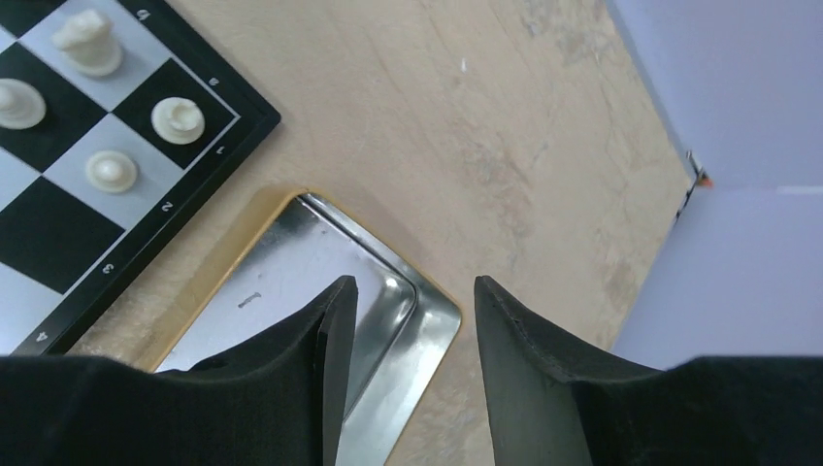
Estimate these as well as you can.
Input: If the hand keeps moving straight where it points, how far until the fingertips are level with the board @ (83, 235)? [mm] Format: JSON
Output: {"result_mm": 17}
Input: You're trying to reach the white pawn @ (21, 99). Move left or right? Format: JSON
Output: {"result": "left"}
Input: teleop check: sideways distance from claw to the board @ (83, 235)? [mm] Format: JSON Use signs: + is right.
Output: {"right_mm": -124}
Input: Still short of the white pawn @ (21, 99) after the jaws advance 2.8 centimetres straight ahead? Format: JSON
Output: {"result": true}
